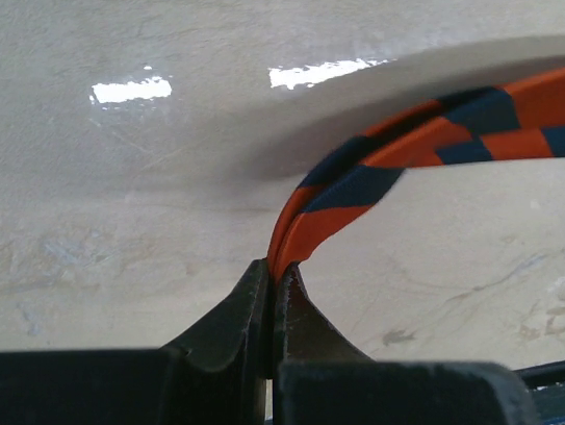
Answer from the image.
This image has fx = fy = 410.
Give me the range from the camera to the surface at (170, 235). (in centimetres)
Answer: about 19.3 centimetres
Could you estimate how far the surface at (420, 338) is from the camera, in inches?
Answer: about 10.6 inches
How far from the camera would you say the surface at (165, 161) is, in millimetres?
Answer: about 171 millimetres
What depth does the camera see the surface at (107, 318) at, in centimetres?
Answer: about 21.8 centimetres
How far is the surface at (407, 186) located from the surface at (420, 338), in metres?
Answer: about 0.126 metres
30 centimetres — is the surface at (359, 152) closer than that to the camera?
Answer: yep
